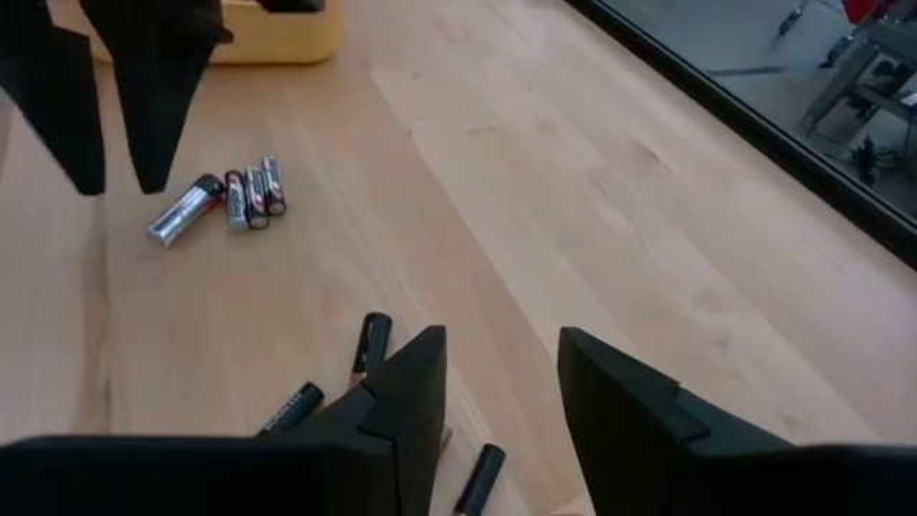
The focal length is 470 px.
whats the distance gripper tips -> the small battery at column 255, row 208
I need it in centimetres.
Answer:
19.7 centimeters
